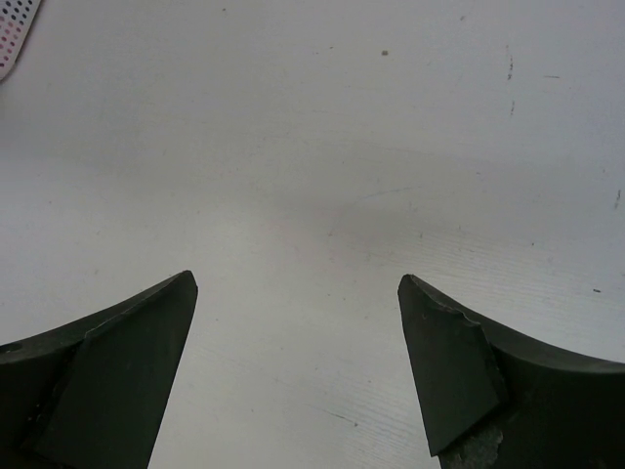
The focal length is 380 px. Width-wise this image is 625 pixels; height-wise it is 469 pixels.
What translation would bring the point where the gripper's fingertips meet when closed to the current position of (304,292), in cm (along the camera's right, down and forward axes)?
(-0.1, 2.9, 18.5)

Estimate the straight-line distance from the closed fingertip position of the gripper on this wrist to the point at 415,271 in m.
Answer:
0.183

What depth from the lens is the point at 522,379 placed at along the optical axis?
2.48 inches

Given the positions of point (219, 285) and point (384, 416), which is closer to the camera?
point (384, 416)

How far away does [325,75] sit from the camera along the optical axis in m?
0.375

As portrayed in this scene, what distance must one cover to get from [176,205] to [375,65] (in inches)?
9.58

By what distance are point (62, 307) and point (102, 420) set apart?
0.413 meters

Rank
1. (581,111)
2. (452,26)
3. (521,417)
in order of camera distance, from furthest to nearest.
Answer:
1. (452,26)
2. (581,111)
3. (521,417)

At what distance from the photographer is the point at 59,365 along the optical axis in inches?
2.74

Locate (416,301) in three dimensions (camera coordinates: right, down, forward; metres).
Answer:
(0.035, 0.021, 0.129)

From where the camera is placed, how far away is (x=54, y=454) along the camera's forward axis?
7.2 centimetres

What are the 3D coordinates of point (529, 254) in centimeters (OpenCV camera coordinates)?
(16.3, 1.1, 28.5)

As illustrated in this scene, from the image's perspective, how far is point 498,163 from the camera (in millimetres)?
306

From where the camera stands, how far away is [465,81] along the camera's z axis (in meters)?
0.329

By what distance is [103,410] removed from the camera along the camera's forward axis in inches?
3.33

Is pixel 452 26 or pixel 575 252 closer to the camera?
pixel 575 252

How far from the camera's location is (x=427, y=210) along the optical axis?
31.6cm

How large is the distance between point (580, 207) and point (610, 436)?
11.23 inches

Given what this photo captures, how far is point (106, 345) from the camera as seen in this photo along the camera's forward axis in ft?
0.281

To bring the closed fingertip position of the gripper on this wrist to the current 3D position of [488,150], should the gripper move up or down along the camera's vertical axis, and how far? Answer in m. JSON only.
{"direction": "up", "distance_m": 0.090}

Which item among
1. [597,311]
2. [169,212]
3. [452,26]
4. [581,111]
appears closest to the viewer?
[597,311]

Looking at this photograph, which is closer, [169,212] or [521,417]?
[521,417]

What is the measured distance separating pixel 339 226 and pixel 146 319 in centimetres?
24.4

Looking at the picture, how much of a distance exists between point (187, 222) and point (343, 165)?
0.557ft

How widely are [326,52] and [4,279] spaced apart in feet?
1.522

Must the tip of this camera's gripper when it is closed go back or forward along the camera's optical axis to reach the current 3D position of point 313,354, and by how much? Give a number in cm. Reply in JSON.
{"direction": "forward", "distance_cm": 17.2}

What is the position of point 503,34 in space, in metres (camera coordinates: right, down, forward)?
(0.165, -0.178, 0.327)
